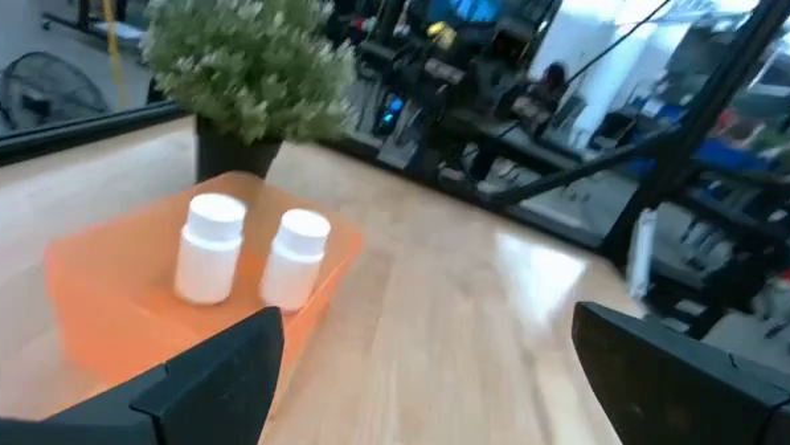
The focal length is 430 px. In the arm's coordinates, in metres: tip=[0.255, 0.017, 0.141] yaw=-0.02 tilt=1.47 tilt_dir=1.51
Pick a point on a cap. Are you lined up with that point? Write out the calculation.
Cap: at (216, 209)
Spot straight below the gripper: below the picture
Offset right in the picture ≈ -0.102 m
Offset up in the picture ≈ 0.179 m
Picture right, in the arm's axes = (cos(yaw), sin(yaw)) = (cos(-0.02), sin(-0.02)) = (1.000, -0.020)
Picture up, in the arm's axes = (-sin(yaw), cos(yaw)) = (0.020, 1.000)
Move = offset right × picture right + offset up × picture up = -0.102 × (1.000, -0.020) + 0.179 × (0.020, 1.000) = (-0.098, 0.181) m
New position = tip + move = (0.255, 0.017) + (-0.098, 0.181) = (0.157, 0.198) m
Distance to move = √((-0.098)² + 0.181²) = 0.206 m
Lined up (within 0.02 m)? 0.206 ≥ 0.02, so no
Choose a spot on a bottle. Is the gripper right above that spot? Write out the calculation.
Bottle: at (211, 240)
Spot straight below the gripper: below the picture
Offset right in the picture ≈ -0.098 m
Offset up in the picture ≈ 0.170 m
Picture right, in the arm's axes = (cos(yaw), sin(yaw)) = (cos(-0.02), sin(-0.02)) = (1.000, -0.020)
Picture up, in the arm's axes = (-sin(yaw), cos(yaw)) = (0.020, 1.000)
Move = offset right × picture right + offset up × picture up = -0.098 × (1.000, -0.020) + 0.170 × (0.020, 1.000) = (-0.095, 0.172) m
New position = tip + move = (0.255, 0.017) + (-0.095, 0.172) = (0.160, 0.189) m
Distance to move = √((-0.095)² + 0.172²) = 0.196 m
Lined up (within 0.02 m)? 0.196 ≥ 0.02, so no
